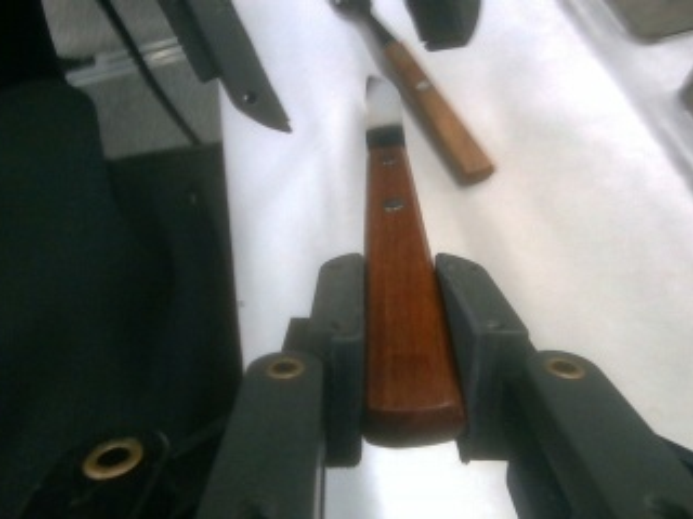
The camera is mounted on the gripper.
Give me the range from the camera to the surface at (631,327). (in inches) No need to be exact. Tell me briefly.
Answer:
From the viewpoint of this photo, the surface at (631,327) is 7 inches away.
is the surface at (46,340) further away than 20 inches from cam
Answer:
No
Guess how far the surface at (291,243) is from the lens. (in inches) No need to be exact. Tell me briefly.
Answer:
Looking through the camera, the surface at (291,243) is about 9 inches away.
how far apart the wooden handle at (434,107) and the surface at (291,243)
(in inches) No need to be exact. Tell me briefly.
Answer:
distance from the wooden handle at (434,107) to the surface at (291,243) is roughly 4 inches
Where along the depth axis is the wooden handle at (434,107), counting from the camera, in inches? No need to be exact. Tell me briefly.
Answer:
From the lens, the wooden handle at (434,107) is about 9 inches away.
